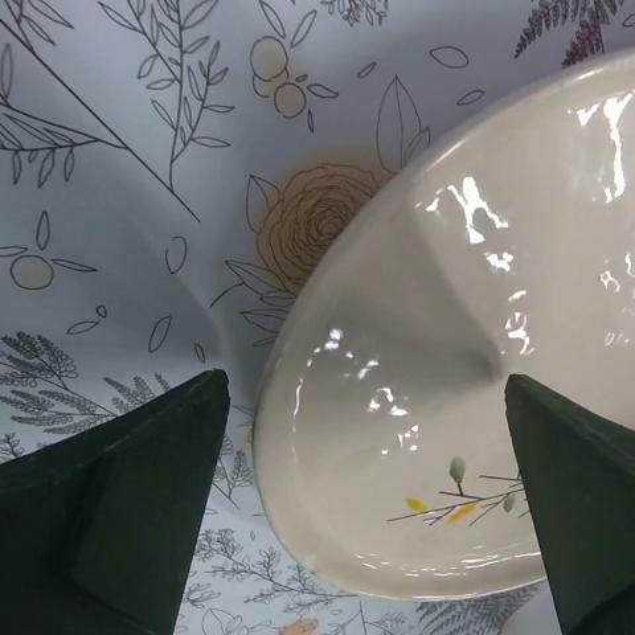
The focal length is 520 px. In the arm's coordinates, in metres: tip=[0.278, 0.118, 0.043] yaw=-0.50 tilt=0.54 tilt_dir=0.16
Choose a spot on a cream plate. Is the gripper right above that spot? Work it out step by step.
Cream plate: at (594, 241)
Spot straight below the gripper: (365, 385)
Error right in the image: about 0.067 m
Error up in the image: about 0.036 m
Image right, in the arm's axes = (cos(yaw), sin(yaw)) = (cos(-0.50), sin(-0.50)) = (0.878, -0.479)
Image up, in the arm's axes = (-sin(yaw), cos(yaw)) = (0.479, 0.878)
Move = error right * image right + error up * image up = 0.067 * (0.878, -0.479) + 0.036 * (0.479, 0.878) = (0.076, 0.000) m
Target = tip + move = (0.278, 0.118) + (0.076, 0.000) = (0.354, 0.118) m
Length of the move = sqrt(0.076^2 + 0.000^2) = 0.076 m
Lined up (within 0.02 m)? 0.076 >= 0.02, so no
